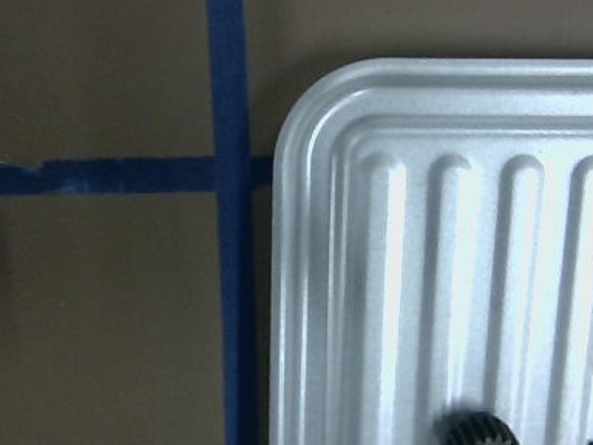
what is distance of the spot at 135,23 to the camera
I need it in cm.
Somewhere near 19 cm.
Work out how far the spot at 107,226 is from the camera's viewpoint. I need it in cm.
I'd say 20 cm.
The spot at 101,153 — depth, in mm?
Around 198 mm.
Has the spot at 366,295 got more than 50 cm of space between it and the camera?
No
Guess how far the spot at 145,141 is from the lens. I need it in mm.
Roughly 198 mm from the viewpoint.
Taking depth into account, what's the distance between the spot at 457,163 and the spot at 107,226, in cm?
My estimate is 10 cm.
